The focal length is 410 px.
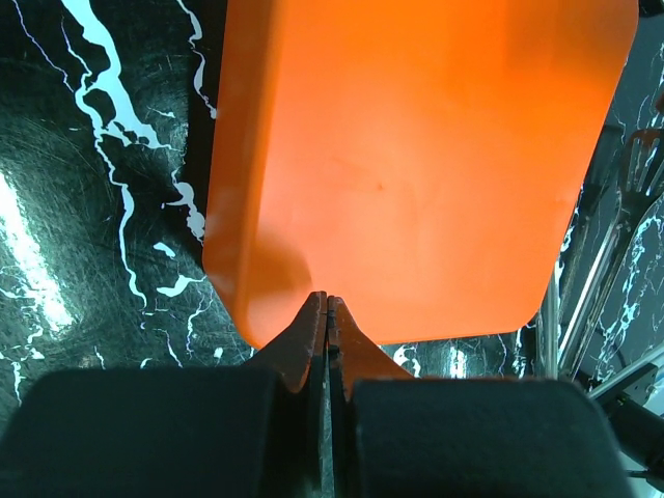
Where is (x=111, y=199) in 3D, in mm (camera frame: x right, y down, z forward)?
(-98, -23, 177)

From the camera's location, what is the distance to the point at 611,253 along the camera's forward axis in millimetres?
396

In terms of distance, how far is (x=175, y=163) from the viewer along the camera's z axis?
184 mm

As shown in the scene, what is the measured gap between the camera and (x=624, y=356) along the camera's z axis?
0.505 m

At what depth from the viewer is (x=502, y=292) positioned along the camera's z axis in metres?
0.215

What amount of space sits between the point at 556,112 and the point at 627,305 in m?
0.377

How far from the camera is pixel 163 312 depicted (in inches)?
8.05

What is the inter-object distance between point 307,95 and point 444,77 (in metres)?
0.058

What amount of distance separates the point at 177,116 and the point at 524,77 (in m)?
0.153

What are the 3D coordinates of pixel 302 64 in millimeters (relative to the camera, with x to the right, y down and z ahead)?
(-10, -61, 131)

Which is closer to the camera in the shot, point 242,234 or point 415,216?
point 242,234

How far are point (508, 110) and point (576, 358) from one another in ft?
1.218

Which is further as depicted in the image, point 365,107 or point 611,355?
point 611,355

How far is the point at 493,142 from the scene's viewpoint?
0.179m

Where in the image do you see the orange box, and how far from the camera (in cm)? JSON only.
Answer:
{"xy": [415, 156], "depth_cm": 16.3}

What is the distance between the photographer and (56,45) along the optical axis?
0.151 m

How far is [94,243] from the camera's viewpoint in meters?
0.179

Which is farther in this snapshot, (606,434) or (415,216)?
(415,216)
